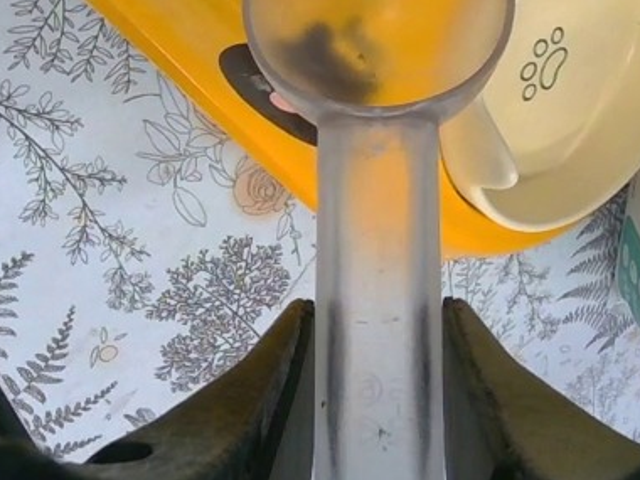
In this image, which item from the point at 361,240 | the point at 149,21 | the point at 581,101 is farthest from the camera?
the point at 581,101

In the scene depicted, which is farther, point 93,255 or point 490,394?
point 93,255

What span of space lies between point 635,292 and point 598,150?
89mm

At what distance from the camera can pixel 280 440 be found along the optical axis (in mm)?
82

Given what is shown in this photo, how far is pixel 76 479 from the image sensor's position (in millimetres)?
40

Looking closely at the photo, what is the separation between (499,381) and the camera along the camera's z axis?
95 millimetres

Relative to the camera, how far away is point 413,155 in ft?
0.450

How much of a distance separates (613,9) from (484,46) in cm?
18.3

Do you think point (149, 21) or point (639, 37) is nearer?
point (149, 21)

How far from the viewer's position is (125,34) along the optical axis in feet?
0.740

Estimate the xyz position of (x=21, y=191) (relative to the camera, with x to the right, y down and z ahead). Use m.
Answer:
(-0.096, -0.016, 0.243)

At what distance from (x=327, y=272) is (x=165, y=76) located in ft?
0.436

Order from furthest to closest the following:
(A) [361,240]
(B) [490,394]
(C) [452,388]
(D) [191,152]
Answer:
(D) [191,152]
(A) [361,240]
(C) [452,388]
(B) [490,394]

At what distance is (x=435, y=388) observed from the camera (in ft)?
0.436

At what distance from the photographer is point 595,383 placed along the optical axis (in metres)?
0.507

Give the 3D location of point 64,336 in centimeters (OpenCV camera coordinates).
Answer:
(-9.4, 3.5, 27.9)

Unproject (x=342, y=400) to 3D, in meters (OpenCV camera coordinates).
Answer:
(0.004, 0.028, 0.131)

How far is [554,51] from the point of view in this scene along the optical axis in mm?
286

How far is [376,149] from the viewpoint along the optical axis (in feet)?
0.449

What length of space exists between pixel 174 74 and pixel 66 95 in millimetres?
34

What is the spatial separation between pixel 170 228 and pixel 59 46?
78 millimetres

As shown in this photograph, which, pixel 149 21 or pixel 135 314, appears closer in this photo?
pixel 149 21

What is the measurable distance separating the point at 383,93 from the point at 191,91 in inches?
4.63
